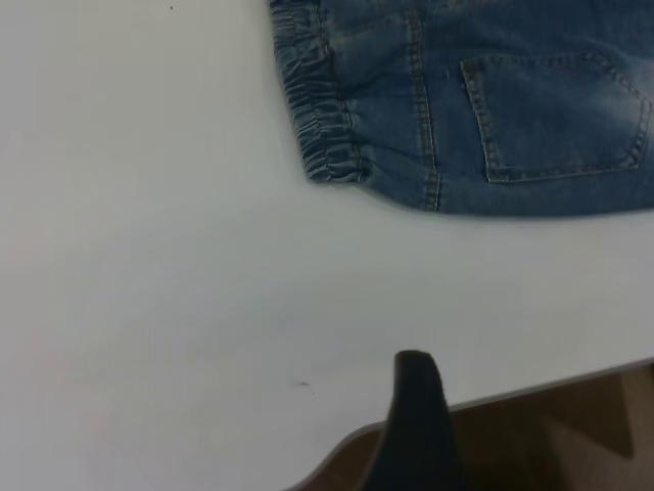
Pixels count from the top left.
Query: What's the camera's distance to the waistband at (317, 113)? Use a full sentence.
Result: From the lens, the waistband at (317, 113) is about 19.0 inches away.
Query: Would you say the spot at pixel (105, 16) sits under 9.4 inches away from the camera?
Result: no
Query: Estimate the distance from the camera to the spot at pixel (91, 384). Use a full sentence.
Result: The spot at pixel (91, 384) is at a depth of 15.9 inches.
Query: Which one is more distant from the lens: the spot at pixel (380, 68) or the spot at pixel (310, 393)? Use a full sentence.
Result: Of the two, the spot at pixel (380, 68) and the spot at pixel (310, 393), the farther is the spot at pixel (380, 68).
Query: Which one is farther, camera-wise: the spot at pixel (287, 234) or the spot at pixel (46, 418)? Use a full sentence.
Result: Measured from the camera, the farther of the spot at pixel (287, 234) and the spot at pixel (46, 418) is the spot at pixel (287, 234).
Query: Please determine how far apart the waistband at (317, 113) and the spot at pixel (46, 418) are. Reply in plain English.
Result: Straight-line distance, the waistband at (317, 113) to the spot at pixel (46, 418): 11.2 inches.
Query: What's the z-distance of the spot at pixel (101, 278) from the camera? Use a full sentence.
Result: The camera sees the spot at pixel (101, 278) at a depth of 17.6 inches.
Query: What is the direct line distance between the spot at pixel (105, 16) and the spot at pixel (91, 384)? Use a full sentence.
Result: Measured in 3D, the distance from the spot at pixel (105, 16) to the spot at pixel (91, 384) is 13.4 inches.
